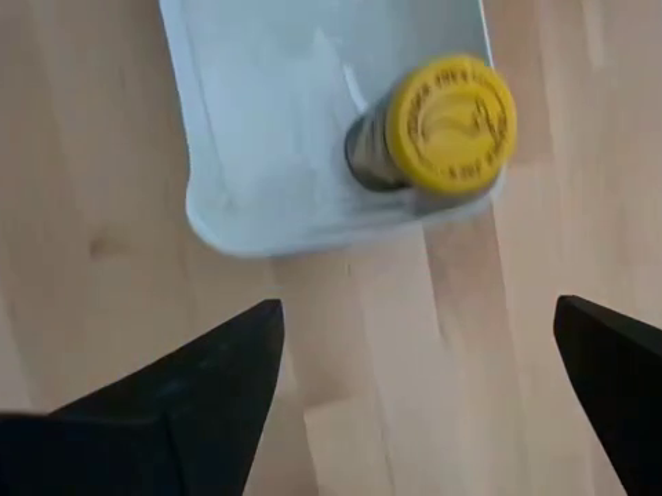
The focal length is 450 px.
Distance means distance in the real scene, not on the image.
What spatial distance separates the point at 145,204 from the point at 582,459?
330mm

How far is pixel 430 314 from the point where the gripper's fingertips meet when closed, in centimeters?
17.8

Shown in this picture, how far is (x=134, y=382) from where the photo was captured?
66mm

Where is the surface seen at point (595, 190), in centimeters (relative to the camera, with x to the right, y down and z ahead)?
(17.6, -3.8, 28.2)

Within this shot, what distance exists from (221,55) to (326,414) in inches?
8.58

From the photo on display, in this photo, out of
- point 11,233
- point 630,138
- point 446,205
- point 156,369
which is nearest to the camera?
point 156,369

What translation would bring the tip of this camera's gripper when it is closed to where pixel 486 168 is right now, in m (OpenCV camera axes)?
(0.036, -0.047, 0.051)

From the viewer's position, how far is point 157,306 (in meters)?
0.263

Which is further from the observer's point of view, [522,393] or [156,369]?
[522,393]

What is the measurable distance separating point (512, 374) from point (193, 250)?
0.216 metres

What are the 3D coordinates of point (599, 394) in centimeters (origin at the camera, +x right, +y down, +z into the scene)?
(5.3, 2.9, 8.3)

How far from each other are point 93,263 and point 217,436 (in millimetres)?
220

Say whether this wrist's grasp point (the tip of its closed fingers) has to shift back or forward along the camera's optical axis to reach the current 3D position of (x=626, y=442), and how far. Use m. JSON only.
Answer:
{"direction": "back", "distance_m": 0.033}

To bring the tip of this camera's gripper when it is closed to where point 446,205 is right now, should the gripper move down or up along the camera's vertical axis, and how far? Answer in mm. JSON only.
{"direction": "up", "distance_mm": 36}

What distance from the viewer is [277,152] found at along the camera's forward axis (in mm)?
259

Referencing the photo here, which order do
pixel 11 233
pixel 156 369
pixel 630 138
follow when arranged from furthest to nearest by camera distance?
pixel 630 138 → pixel 11 233 → pixel 156 369

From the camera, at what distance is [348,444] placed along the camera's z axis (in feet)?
0.920

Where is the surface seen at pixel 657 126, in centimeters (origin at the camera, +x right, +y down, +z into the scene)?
(22.1, -8.3, 28.2)

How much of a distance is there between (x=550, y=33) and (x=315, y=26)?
0.150 metres

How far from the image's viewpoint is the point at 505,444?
290 millimetres

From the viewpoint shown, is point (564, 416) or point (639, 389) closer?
point (639, 389)

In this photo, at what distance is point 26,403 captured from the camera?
0.262m

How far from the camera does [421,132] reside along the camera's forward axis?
0.504ft

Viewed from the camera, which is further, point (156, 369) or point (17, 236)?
point (17, 236)

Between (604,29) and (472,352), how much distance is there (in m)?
0.227

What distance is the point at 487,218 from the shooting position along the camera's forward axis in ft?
0.908

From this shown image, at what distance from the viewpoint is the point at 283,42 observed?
0.254 m
